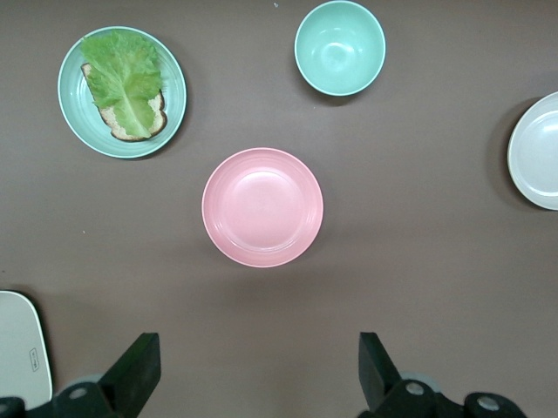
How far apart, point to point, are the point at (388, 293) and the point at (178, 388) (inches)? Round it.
Approximately 17in.
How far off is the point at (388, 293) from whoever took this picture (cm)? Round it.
I'd say 60cm.
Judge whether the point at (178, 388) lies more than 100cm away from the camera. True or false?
false
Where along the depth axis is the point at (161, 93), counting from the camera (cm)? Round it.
Close to 54cm.
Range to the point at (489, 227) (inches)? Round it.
I'd say 23in.
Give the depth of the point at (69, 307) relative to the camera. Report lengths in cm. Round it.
The point at (69, 307) sits about 59cm away.
